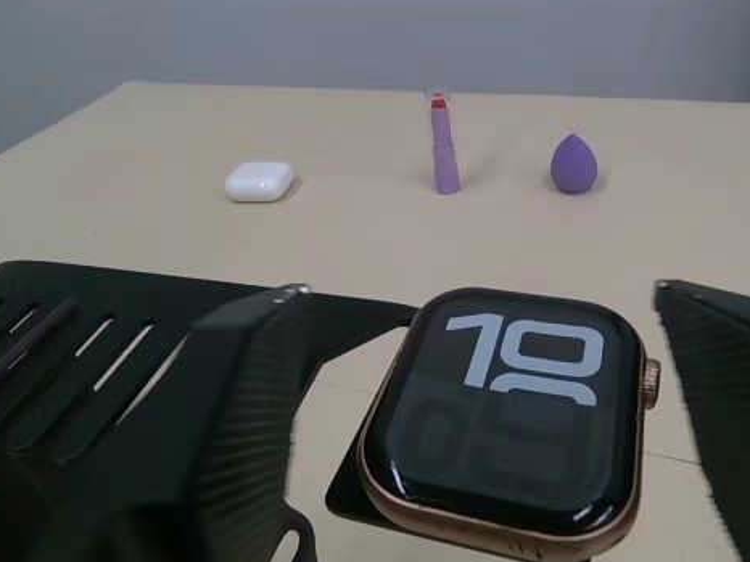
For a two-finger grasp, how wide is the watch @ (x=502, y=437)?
Around 3.8cm

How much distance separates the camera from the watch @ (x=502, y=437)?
Around 8.8cm

